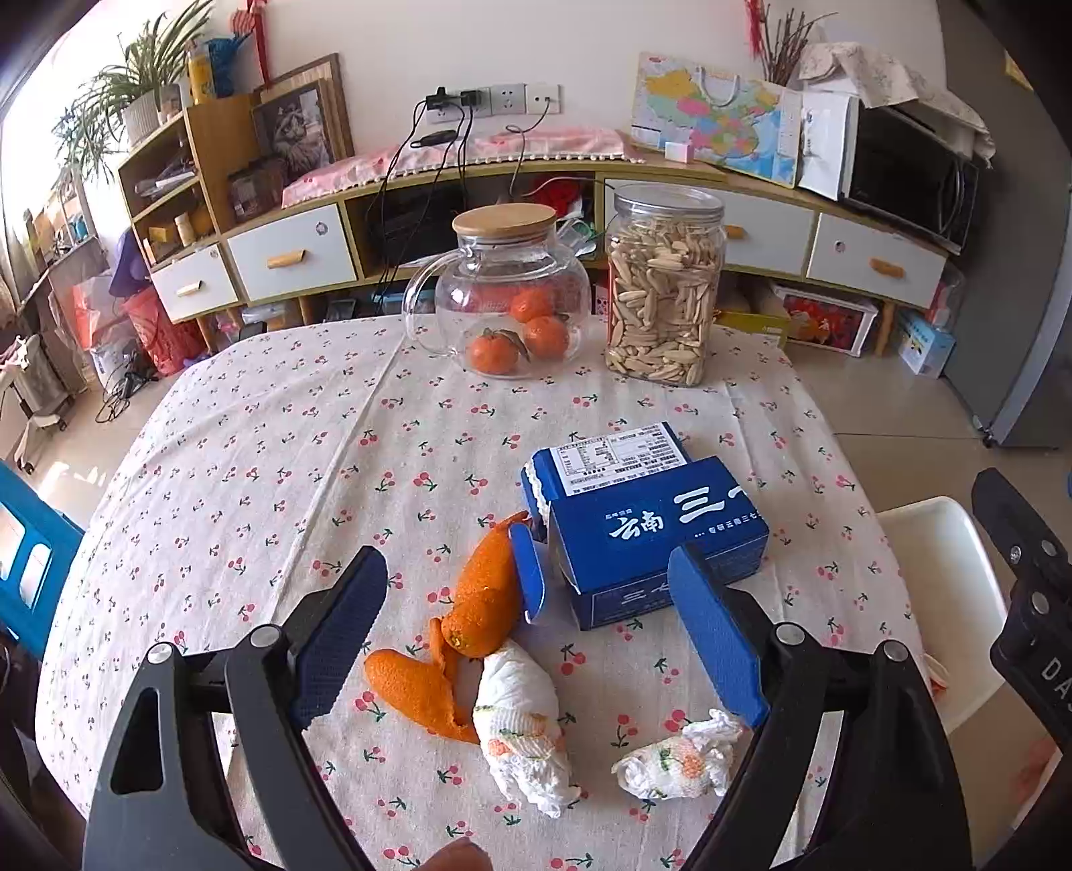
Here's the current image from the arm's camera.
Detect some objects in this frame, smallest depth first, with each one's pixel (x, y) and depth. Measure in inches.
1. crumpled white tissue: [694, 762]; 4.8 in
2. crumpled white tissue: [516, 711]; 5.8 in
3. blue cardboard box: [612, 545]; 7.4 in
4. blue cardboard box: [551, 474]; 9.9 in
5. glass jar: [665, 243]; 9.9 in
6. glass teapot: [513, 300]; 12.1 in

